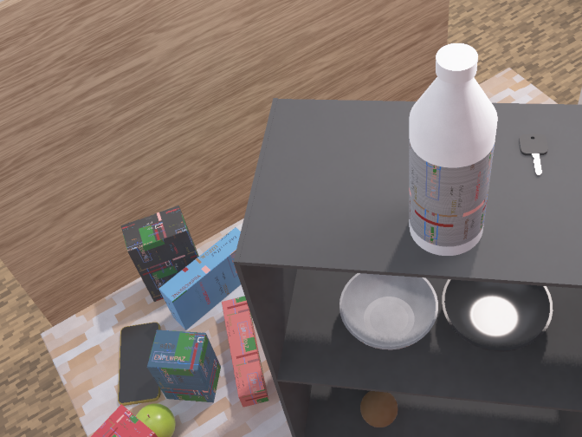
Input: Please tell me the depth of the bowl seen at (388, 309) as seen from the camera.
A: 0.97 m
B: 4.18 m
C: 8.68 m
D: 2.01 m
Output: A
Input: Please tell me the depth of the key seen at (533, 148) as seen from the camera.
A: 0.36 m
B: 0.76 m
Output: B
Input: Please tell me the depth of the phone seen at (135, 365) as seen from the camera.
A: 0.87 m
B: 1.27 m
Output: B
